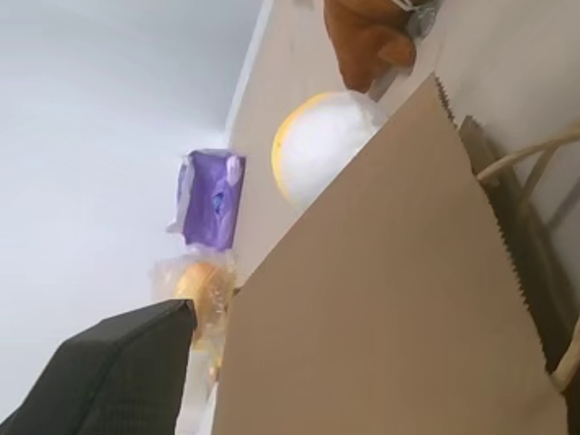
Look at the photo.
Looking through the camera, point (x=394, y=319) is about 19 centimetres away.
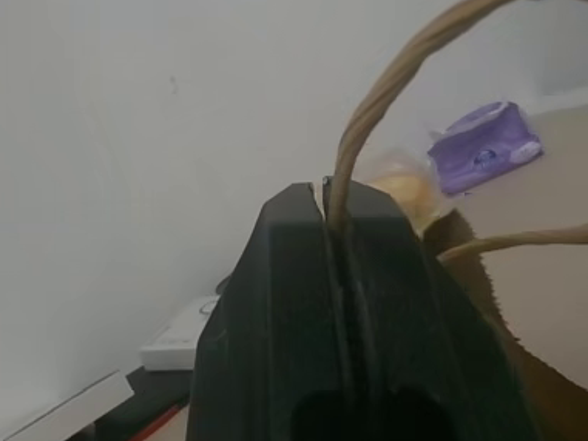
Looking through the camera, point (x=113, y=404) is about 50 centimetres away.
